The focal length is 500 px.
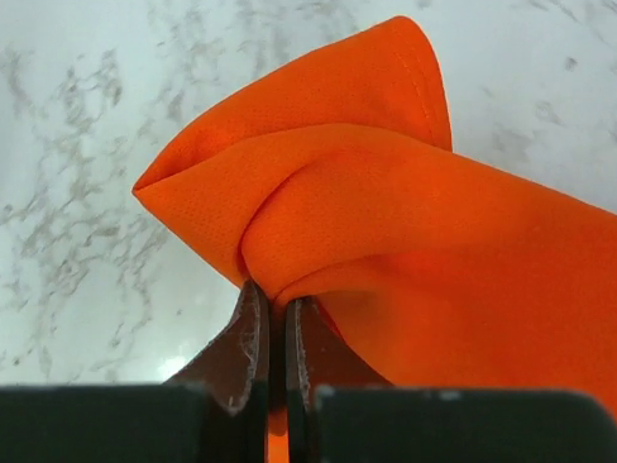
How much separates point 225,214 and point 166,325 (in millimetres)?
347

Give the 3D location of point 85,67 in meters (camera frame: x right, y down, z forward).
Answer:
(-0.228, -0.167, 0.490)

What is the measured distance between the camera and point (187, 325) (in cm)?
44.9

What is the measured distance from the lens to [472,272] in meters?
0.17

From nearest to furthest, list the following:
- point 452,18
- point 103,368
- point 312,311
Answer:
point 312,311 < point 103,368 < point 452,18

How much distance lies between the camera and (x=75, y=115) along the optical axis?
0.48 meters

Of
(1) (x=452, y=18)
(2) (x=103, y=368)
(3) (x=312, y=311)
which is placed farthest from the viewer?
(1) (x=452, y=18)

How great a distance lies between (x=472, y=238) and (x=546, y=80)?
1.235 feet

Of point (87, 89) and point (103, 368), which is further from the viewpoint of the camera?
point (87, 89)

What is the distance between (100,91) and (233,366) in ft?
1.56

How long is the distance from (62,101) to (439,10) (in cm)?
38.5

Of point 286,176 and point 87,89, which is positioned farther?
point 87,89

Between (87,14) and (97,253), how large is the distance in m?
0.25

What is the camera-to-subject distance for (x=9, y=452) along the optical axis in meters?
0.03

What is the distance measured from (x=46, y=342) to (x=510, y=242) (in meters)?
0.44

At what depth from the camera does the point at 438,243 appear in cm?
15.7

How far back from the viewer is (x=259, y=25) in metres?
0.49

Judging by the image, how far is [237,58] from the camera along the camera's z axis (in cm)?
48.3

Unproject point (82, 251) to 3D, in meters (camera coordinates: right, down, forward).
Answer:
(-0.216, 0.019, 0.464)

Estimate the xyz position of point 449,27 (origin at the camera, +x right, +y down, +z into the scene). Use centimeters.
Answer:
(13.6, -19.7, 47.7)

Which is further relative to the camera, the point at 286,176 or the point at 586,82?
the point at 586,82

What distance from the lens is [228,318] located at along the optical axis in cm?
44.8

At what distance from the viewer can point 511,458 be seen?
0.102ft
